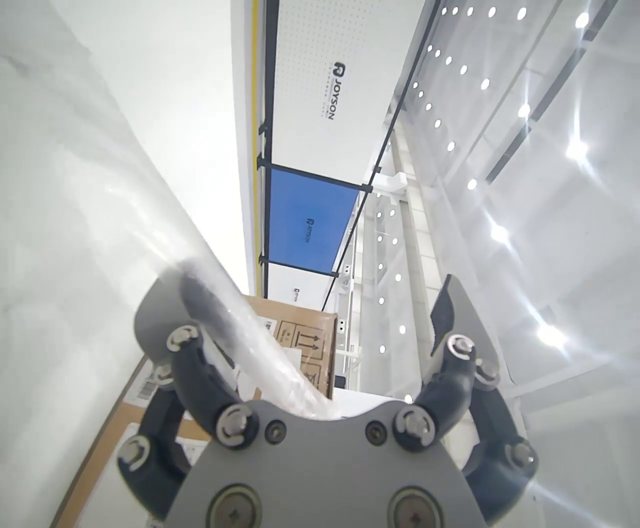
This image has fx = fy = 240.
**Identify the one closer to the camera: the spot at (170, 350) or the spot at (278, 19).**
the spot at (170, 350)

**Tell me the distance between the camera and the spot at (393, 78). I need it in metres. Roughly is fine.**
roughly 1.7 m

**How far into the scene is the spot at (546, 242), counting from the camera, in metres? Roughly is fine.**
roughly 4.3 m

**What is the distance between the camera and the spot at (570, 370), in metres? Roughly is fine.**
roughly 3.5 m

**Not the pixel distance, the real one: how far is the spot at (393, 78) from the spot at (194, 75), in metres? Roughly is fine.**
roughly 2.1 m

**Farther one, the spot at (437, 440) or the spot at (194, 75)?**
the spot at (194, 75)

